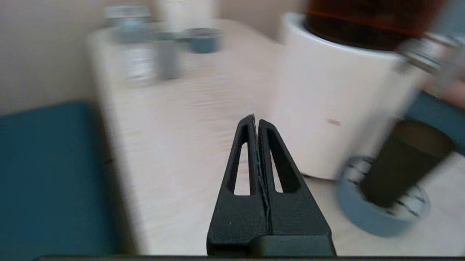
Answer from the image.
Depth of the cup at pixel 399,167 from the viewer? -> Approximately 30.9 cm.
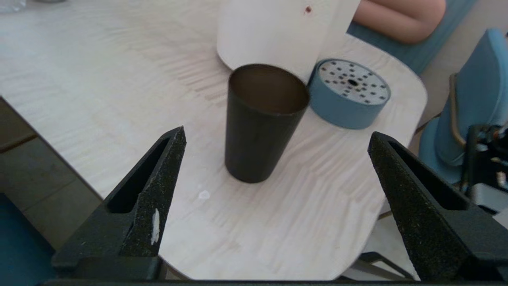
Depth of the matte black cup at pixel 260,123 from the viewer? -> Approximately 23.9 cm.
